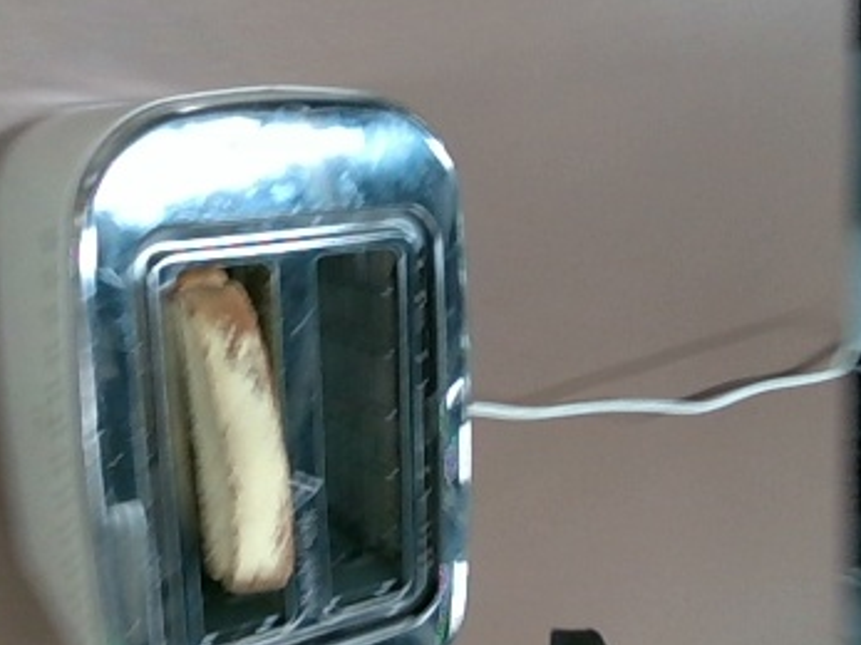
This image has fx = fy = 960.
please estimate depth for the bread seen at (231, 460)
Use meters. 0.313 m
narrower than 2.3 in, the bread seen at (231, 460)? yes
